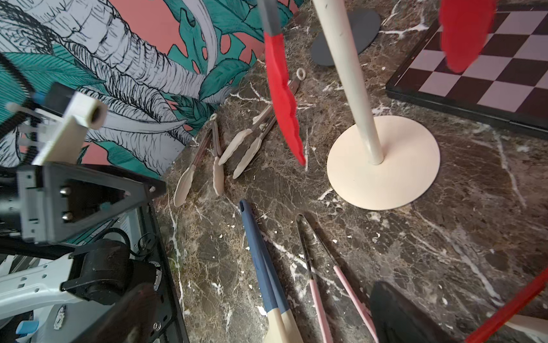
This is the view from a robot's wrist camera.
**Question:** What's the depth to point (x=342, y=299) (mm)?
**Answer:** 271

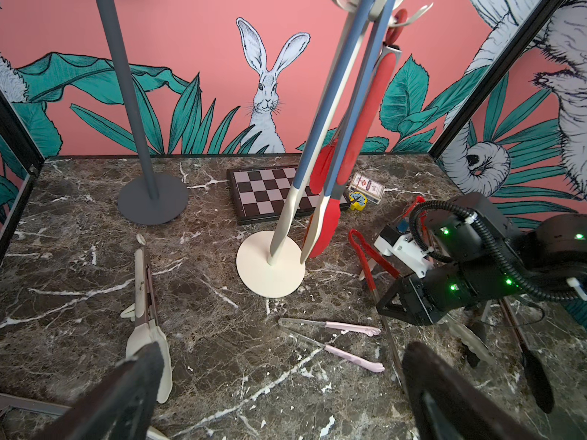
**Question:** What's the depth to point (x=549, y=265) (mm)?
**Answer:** 265

